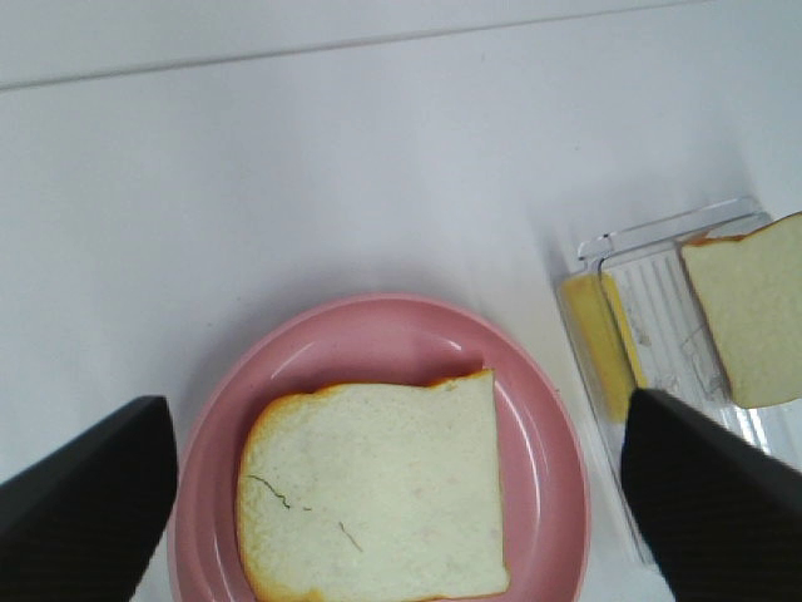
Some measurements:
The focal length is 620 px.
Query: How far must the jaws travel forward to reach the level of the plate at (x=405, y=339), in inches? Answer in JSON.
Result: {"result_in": 7.8}
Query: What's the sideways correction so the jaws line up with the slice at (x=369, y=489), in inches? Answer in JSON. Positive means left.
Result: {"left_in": 0.5}
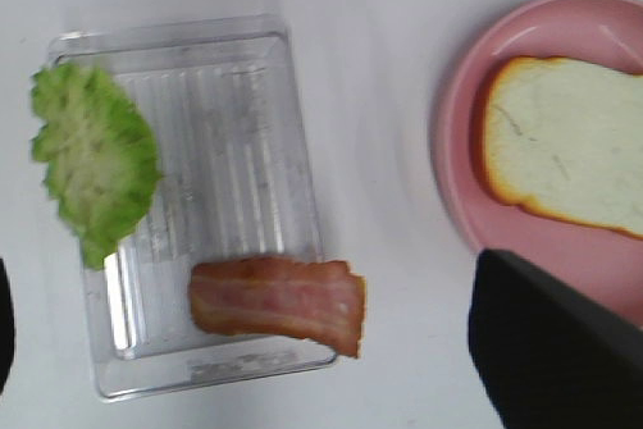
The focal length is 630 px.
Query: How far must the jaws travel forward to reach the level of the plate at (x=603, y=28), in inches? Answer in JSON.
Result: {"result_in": 12.2}
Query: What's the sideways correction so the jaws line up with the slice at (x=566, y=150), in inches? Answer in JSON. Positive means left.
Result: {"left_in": -8.0}
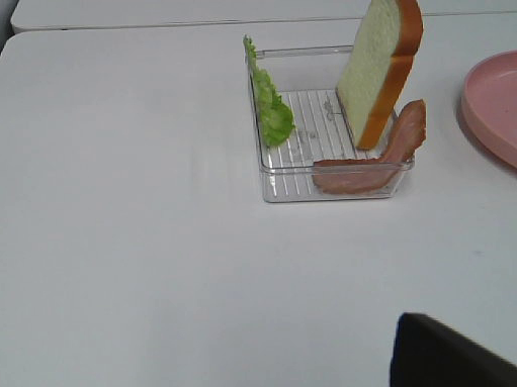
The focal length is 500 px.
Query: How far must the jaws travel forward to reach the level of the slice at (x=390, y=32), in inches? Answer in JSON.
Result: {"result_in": 14.5}
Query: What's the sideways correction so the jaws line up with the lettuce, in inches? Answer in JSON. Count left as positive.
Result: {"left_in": -3.7}
